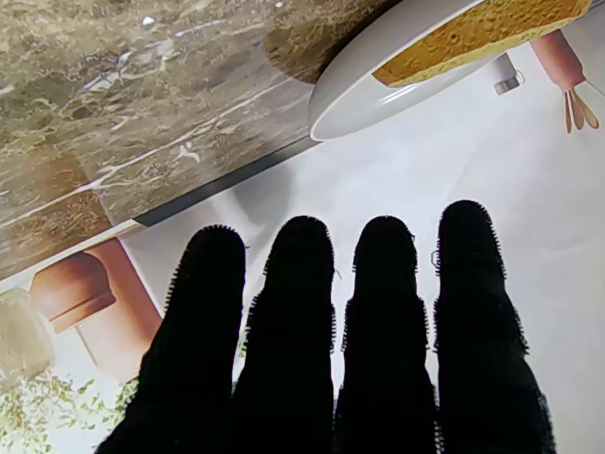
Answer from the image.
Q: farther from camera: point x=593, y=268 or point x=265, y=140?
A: Point x=593, y=268 is deeper.
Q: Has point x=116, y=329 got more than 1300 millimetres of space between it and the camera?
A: no
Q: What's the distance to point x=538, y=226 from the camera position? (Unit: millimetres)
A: The camera is 681 millimetres from point x=538, y=226.
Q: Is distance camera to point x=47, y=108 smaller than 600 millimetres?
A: yes
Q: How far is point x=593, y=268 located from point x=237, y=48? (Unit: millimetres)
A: I get 635 millimetres.
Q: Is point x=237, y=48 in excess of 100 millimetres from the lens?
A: yes
